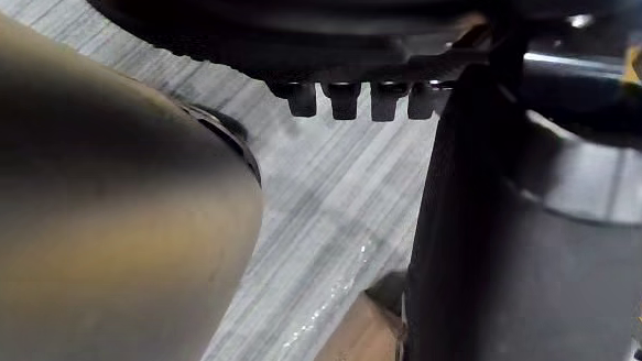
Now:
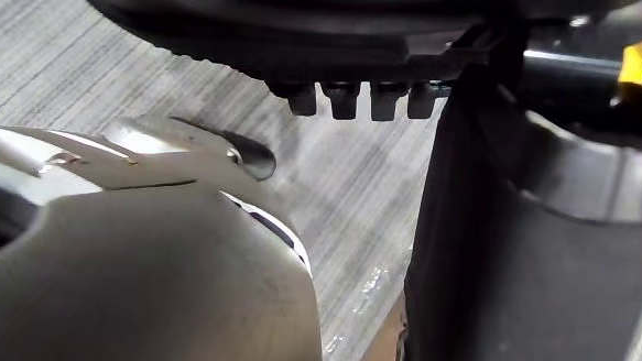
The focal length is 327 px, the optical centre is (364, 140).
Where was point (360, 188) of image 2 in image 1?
[286, 242]
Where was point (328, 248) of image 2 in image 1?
[250, 304]
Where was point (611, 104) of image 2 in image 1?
on the gripper
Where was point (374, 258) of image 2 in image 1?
[300, 309]
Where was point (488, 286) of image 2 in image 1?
on the gripper
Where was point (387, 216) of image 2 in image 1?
[314, 267]
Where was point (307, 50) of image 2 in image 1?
on the gripper
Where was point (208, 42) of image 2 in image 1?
on the gripper
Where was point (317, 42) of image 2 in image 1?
on the gripper
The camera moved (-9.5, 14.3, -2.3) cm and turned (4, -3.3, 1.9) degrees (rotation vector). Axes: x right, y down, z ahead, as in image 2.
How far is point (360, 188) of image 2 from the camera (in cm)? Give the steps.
In image 1: (286, 242)
Lens distortion: small
Without the rotation = (286, 242) rotated by (-4, 3.3, -1.9) degrees = (308, 269)
Disparity in y = 269 - 188 = 81 px
Pixels from centre = 269 - 140 = 129 px
Depth = (focal length * move down - pixels from centre * move ahead) / disparity = (327 * 14.3 - 129 * (-2.3)) / 81 = (4676.1 - (-296.7)) / 81 = 4972.8 / 81 = 61.4 cm
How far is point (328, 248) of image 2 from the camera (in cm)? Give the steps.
In image 1: (250, 304)
Lens distortion: small
Without the rotation = (250, 304) rotated by (-4, 3.3, -1.9) degrees = (273, 334)
Disparity in y = 334 - 248 = 86 px
Pixels from centre = 334 - 140 = 194 px
Depth = (focal length * move down - pixels from centre * move ahead) / disparity = (327 * 14.3 - 194 * (-2.3)) / 86 = (4676.1 - (-446.2)) / 86 = 5122.3 / 86 = 59.6 cm
